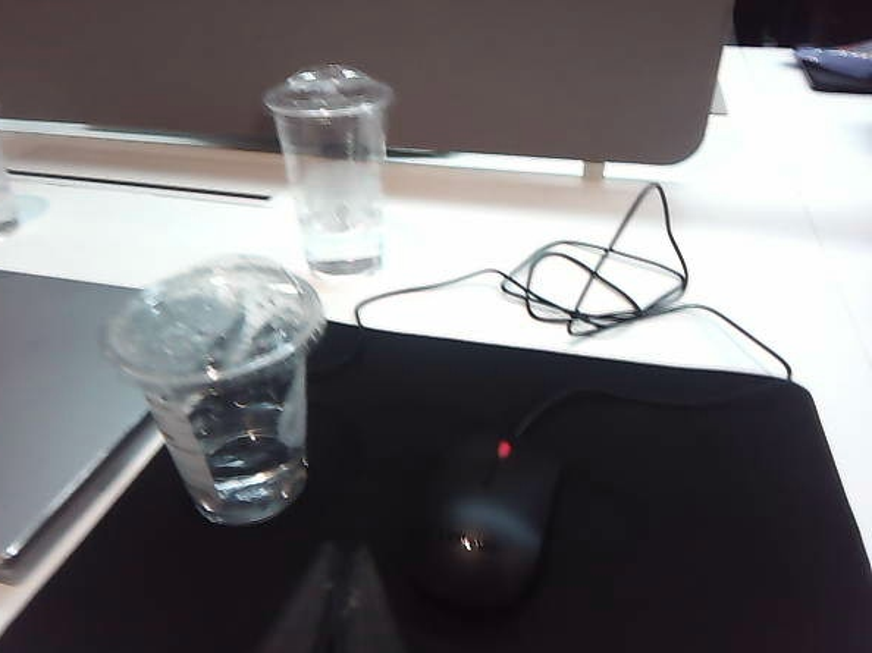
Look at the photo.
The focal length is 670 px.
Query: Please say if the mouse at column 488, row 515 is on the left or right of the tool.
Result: right
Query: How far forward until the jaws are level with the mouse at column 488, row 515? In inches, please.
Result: roughly 5.8 in
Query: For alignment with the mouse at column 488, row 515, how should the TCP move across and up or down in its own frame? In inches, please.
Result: right by 1.6 in, down by 5.9 in
